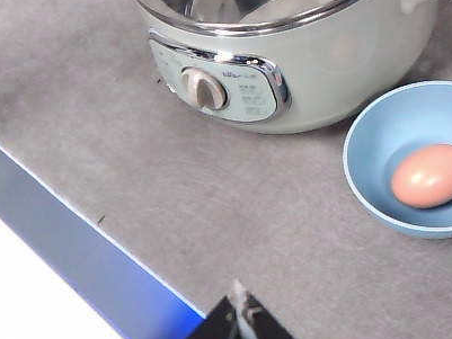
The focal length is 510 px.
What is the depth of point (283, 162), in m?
0.439
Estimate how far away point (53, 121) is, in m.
0.525
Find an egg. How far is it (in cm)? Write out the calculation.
Position in the image: (432, 176)
Endpoints: (419, 150), (445, 201)
Apparent size = sqrt((445 - 419)^2 + (201 - 150)^2) = 57 px
True size: about 4.1 cm
Distance from the camera = focal length * true size / apparent size = 510 * 4.1 / 57 = 36.7 cm
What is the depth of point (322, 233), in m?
0.402
